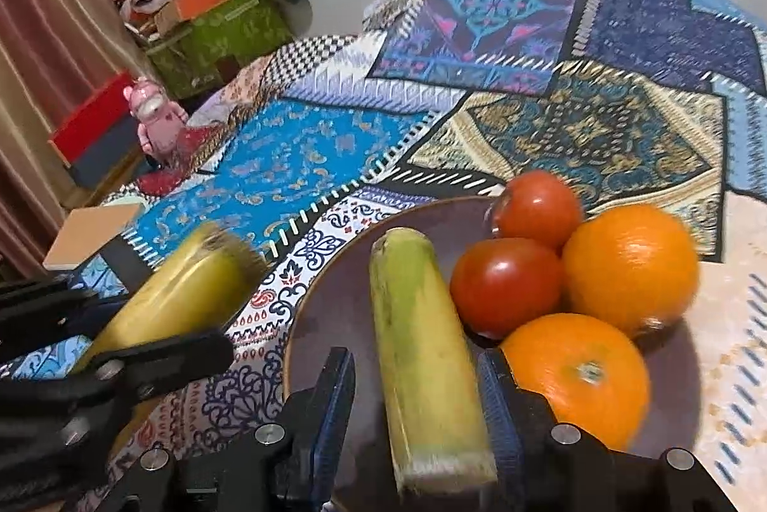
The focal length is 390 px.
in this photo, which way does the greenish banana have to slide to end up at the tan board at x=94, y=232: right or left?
Left
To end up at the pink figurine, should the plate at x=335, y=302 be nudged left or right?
Left
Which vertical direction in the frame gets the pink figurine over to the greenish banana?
Down
